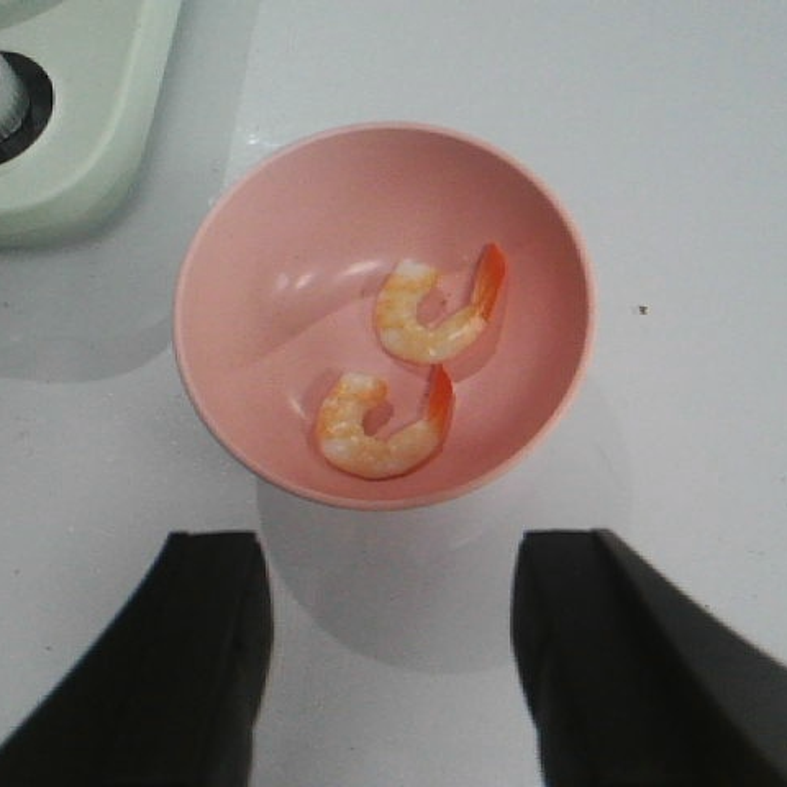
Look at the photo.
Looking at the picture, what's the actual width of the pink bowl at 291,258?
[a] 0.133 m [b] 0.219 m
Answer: a
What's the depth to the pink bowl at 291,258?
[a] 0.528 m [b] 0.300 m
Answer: b
